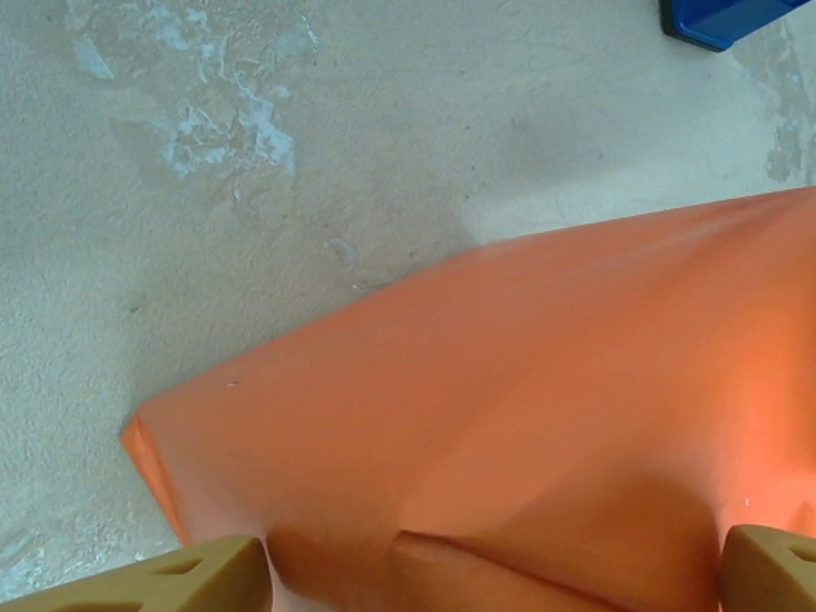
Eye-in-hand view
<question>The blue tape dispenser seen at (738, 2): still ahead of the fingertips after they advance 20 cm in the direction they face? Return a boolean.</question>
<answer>true</answer>
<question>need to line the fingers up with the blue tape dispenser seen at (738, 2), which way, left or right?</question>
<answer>right</answer>
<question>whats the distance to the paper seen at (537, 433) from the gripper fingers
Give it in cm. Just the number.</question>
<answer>2.7</answer>
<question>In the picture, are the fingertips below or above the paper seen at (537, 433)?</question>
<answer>below</answer>
